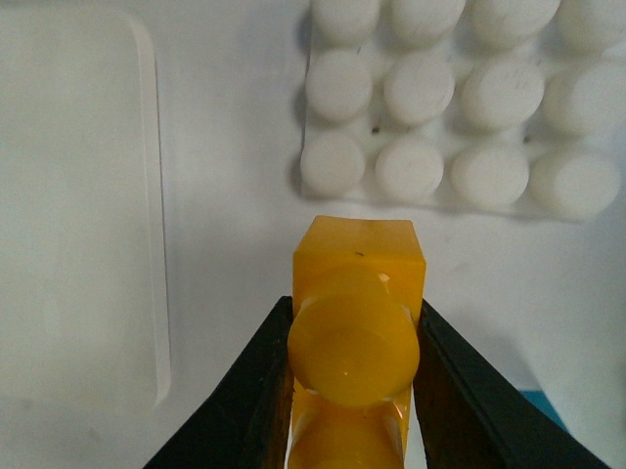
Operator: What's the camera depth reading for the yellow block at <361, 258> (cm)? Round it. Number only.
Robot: 9
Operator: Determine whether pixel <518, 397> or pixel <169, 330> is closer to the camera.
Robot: pixel <518, 397>
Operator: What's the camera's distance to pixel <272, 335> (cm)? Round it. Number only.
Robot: 8
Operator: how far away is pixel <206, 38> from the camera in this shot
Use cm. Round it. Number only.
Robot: 19
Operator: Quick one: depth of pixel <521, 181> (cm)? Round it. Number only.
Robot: 14
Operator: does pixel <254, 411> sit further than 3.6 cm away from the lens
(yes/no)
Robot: Yes.
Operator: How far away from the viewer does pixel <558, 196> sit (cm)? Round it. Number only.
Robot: 15
